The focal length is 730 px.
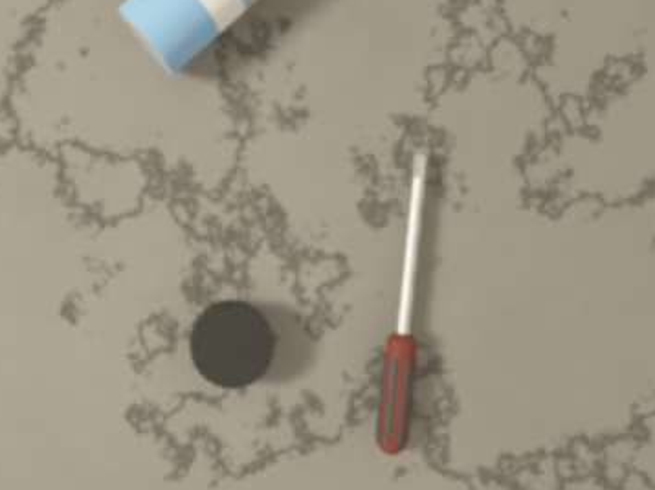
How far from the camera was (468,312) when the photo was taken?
13.00 inches

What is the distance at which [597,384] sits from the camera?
0.342 meters

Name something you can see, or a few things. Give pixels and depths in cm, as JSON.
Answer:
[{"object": "screwdriver", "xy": [402, 340], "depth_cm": 31.3}, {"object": "cap", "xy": [232, 344], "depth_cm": 29.5}]

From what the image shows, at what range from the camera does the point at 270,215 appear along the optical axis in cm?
31.2

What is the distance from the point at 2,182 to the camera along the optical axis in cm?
29.1

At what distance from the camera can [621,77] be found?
13.20 inches

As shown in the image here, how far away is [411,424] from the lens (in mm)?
329
